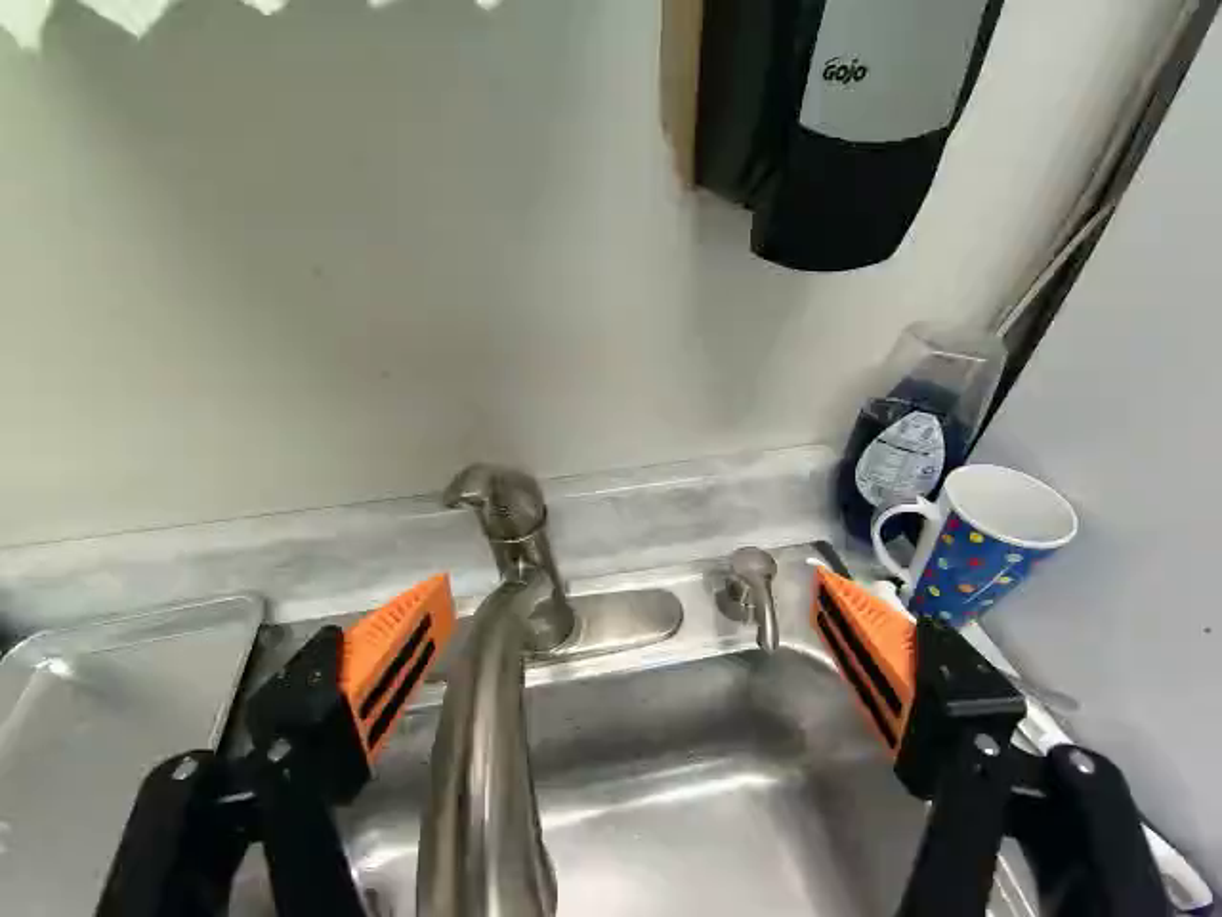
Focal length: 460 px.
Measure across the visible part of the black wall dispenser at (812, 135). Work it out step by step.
True span ≈ 12.8 cm
Edges: (697, 135), (948, 135)
Apparent span = 948 - 697 = 251 px
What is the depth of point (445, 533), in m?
0.429
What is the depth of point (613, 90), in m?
0.250
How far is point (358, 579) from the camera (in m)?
0.439
